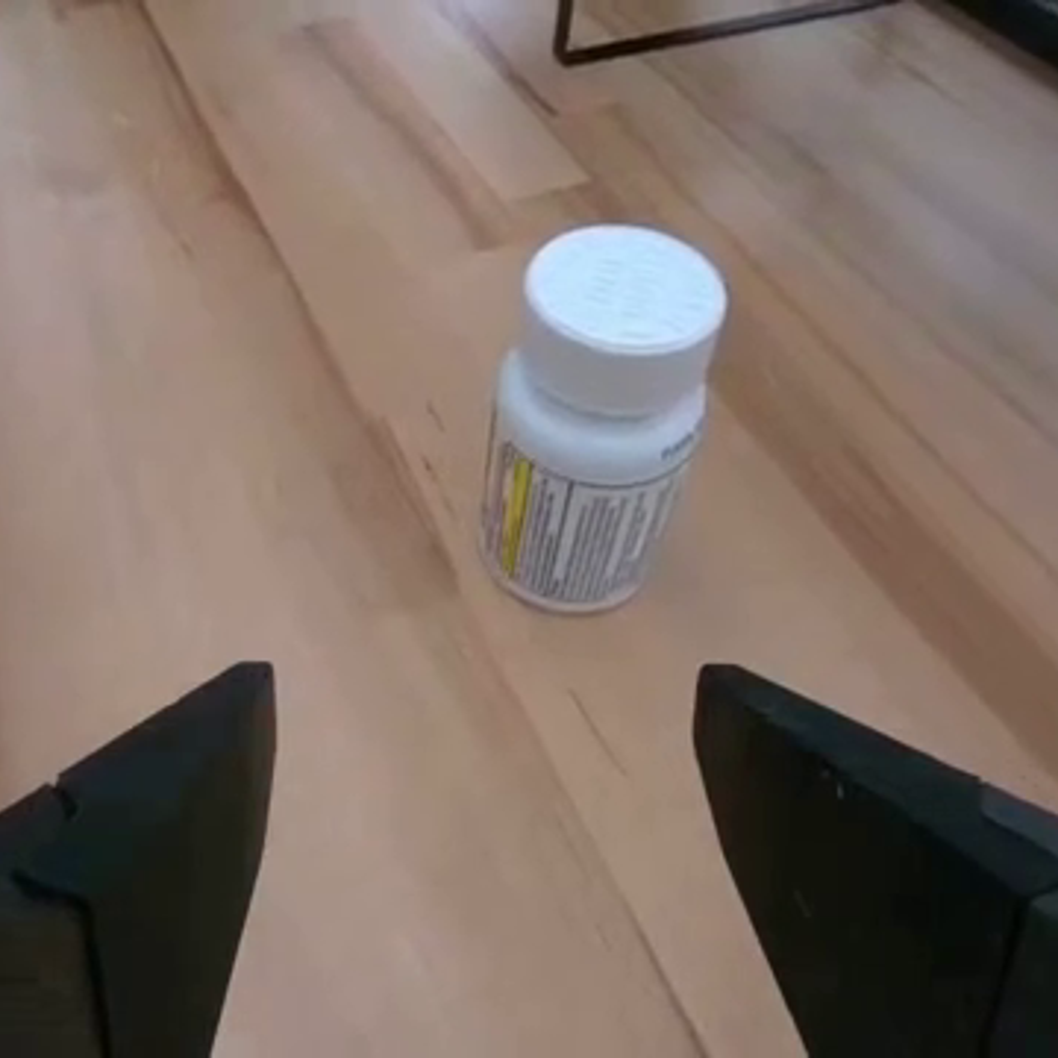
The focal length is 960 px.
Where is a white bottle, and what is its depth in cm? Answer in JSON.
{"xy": [603, 427], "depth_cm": 21.2}
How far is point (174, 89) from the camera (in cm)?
43.1
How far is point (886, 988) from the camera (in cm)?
7.2
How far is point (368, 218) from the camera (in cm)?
37.2
